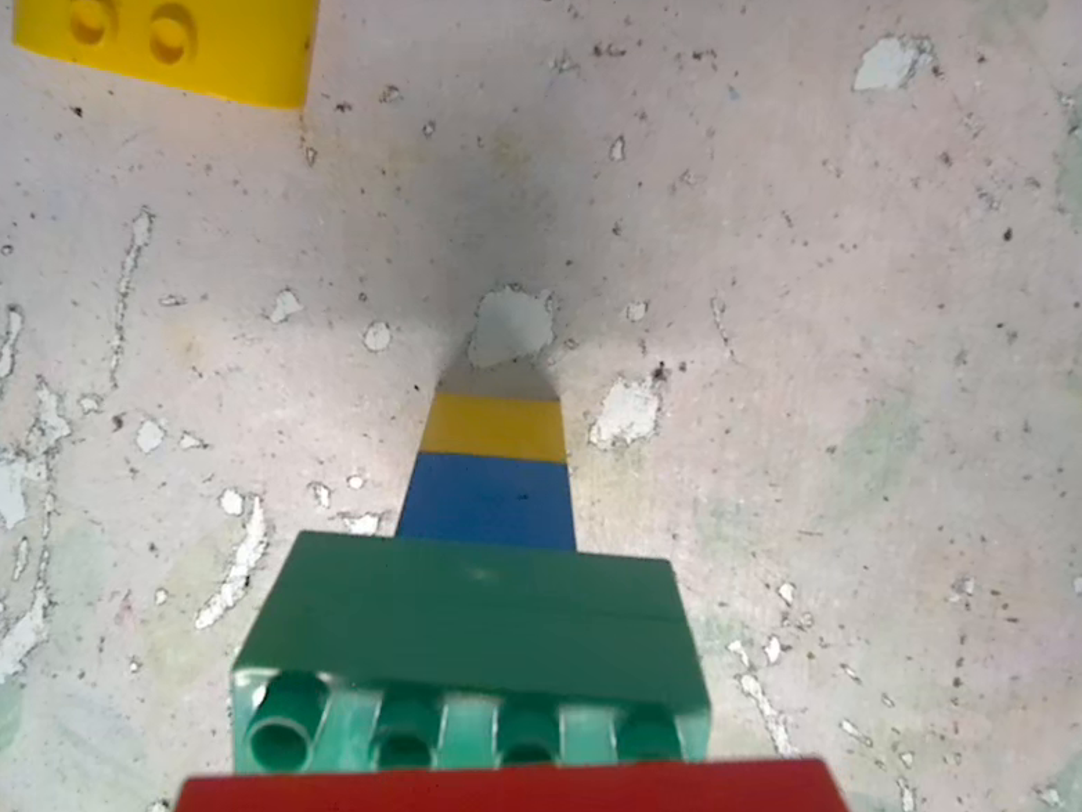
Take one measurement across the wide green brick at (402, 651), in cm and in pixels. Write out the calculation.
True span ≈ 5.7 cm
Edges: (241, 651), (693, 651)
Span in the image = 693 - 241 = 452 px
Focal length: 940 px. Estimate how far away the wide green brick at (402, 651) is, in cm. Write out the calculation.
Distance = focal length * true span / span in the image = 940 * 5.7 / 452 = 11.9 cm
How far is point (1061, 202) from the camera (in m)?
0.219
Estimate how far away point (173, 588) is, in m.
0.251
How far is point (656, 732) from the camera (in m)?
0.110
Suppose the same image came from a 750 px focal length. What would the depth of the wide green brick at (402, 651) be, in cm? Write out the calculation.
Distance = focal length * true span / span in the image = 750 * 5.7 / 452 = 9.5 cm
